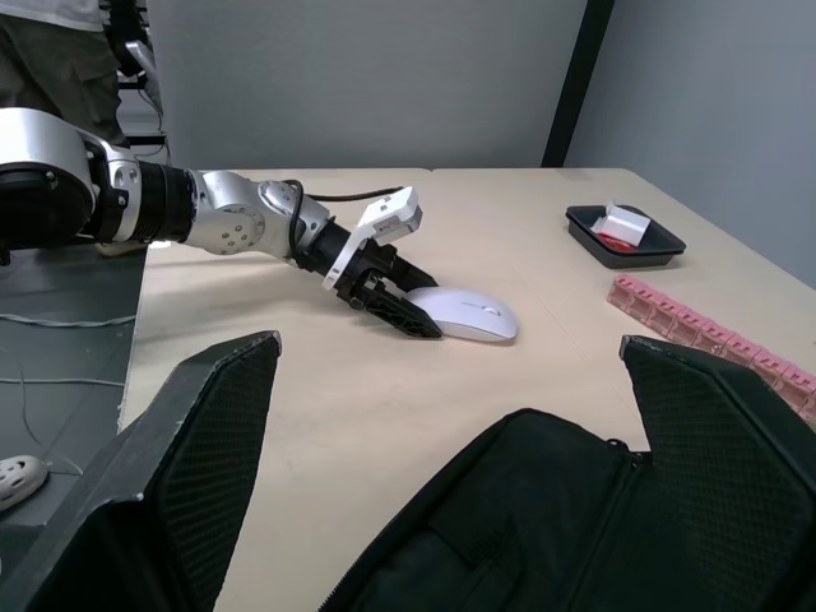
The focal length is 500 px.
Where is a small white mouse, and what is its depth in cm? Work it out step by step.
Position in the image: (468, 315)
Edge pixels: (414, 304), (517, 324)
Apparent span = sqrt((517 - 414)**2 + (324 - 304)**2) = 105 px
True span ~ 9.9 cm
Distance from the camera = focal length * true span / apparent span = 500 * 9.9 / 105 = 47.1 cm
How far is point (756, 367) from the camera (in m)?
0.443
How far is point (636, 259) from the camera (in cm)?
60.0
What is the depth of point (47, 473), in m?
0.997
